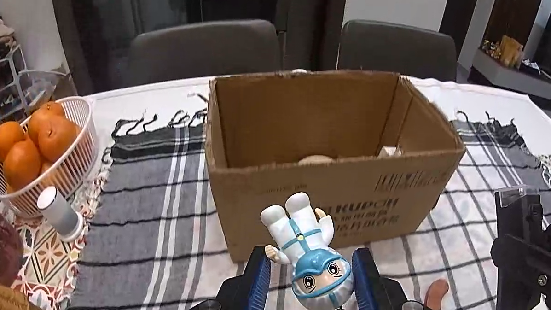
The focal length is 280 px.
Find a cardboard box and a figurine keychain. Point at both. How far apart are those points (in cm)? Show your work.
Cardboard box: at (336, 166), depth ≈ 21.3 cm
Figurine keychain: at (310, 253), depth ≈ 11.0 cm
Difference in the image plane ≈ 4.6 cm
Depth difference = 21.3 - 11.0 = 10.3 cm
Distance = sqrt(difference in the image plane^2 + depth difference^2) = sqrt(4.6^2 + 10.3^2) = 11.3 cm
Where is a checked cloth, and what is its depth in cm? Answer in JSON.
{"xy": [153, 203], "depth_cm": 34.6}
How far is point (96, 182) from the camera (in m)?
0.355
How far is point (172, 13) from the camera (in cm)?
117.0
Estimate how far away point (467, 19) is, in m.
2.305
